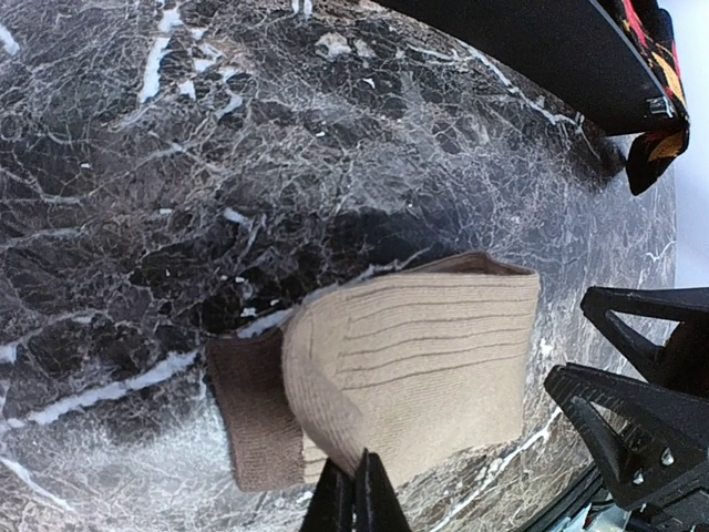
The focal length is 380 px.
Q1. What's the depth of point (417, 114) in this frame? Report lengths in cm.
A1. 16.3 cm.

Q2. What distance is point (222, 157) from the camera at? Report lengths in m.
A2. 0.123 m.

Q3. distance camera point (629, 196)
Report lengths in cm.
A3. 30.8 cm.

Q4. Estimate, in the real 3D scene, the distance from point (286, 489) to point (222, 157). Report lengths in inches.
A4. 5.3 in.

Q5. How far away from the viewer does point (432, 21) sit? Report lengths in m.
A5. 0.160 m.

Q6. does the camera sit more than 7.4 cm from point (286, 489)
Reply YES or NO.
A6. YES.

